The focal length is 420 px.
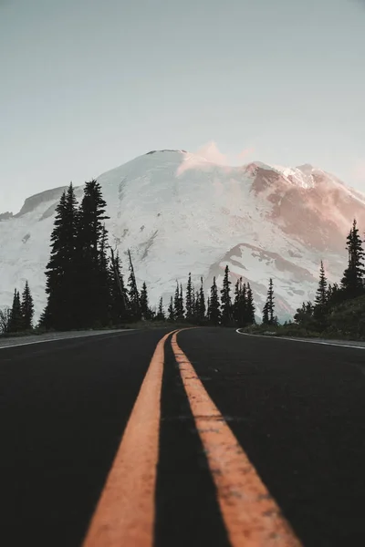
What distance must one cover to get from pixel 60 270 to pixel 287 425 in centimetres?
3715

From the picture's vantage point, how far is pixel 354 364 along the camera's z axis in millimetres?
5176

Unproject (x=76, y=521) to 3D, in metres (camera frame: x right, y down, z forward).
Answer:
(-0.26, 0.61, 1.02)

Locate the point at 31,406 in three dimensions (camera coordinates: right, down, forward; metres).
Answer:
(-0.95, 0.84, 2.63)

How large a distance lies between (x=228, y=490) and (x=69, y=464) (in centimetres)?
64

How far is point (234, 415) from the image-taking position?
7.23 feet

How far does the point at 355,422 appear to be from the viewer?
216 cm

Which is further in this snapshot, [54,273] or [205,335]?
[54,273]

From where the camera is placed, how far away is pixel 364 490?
1.24 metres

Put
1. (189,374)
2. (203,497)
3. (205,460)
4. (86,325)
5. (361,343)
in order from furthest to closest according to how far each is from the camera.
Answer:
(86,325) → (361,343) → (189,374) → (205,460) → (203,497)

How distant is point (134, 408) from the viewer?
235 centimetres

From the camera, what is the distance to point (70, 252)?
3803 centimetres

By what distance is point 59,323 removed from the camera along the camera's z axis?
34594mm

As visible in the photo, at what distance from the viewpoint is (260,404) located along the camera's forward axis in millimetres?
2547

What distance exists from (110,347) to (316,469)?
23.1 ft

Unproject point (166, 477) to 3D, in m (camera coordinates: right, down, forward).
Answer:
(-0.05, 0.64, 1.30)

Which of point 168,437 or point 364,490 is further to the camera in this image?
point 168,437

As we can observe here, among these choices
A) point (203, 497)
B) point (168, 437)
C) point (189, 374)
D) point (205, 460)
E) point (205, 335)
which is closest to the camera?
point (203, 497)

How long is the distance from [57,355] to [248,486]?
579 centimetres

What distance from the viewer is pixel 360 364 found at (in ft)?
17.1

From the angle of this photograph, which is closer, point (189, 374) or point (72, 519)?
point (72, 519)

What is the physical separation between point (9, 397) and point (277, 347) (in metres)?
5.99

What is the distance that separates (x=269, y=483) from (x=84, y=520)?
54 centimetres
